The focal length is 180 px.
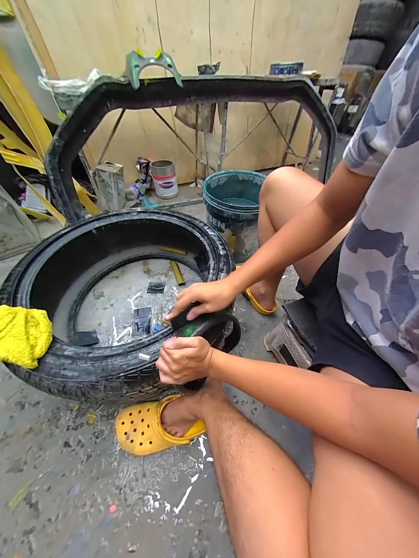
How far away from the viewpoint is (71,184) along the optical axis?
0.886m

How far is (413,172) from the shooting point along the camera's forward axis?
17.6cm

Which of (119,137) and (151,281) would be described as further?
(119,137)

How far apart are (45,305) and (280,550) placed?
0.884 m

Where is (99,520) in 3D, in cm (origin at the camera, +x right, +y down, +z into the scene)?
(-24.2, 53.1, 38.7)

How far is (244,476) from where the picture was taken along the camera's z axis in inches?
9.04

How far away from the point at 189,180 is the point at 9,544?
67.87 inches

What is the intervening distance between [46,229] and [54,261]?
1.963 feet

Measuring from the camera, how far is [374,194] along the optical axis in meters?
0.211

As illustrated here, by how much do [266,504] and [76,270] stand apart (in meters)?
0.914

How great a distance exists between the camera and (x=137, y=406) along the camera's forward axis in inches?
18.86

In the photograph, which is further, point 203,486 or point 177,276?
point 177,276

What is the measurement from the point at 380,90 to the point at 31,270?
2.624 feet

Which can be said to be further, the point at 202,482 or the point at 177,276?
the point at 177,276

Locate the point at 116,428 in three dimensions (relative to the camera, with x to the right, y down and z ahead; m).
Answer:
(-0.237, 0.380, 0.448)

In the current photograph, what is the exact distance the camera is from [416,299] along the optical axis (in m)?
0.188

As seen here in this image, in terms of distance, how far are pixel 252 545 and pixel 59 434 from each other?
21.91 inches

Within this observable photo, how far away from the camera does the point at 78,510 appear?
1.300ft

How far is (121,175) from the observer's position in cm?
110.8

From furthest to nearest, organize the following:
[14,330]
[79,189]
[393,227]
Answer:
1. [79,189]
2. [14,330]
3. [393,227]

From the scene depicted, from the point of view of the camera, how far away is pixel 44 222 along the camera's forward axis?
3.560 ft

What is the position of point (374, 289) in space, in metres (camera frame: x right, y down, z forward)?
(0.244, 0.016, 0.262)

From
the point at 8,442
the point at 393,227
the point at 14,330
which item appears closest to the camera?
the point at 393,227
